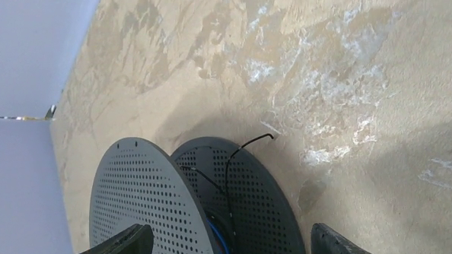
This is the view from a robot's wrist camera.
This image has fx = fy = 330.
Find the left/right offset of the black round two-flanged plastic spool at (270, 249) relative to the tips of the gripper.
(1) 2.3 cm left
(2) 2.3 cm right
Answer:
2
How far forward is the black round two-flanged plastic spool at (270, 249), measured from the fingertips along where the gripper points?
(1) 7.0 cm
(2) 3.0 cm
(3) 4.6 cm
Answer:
2
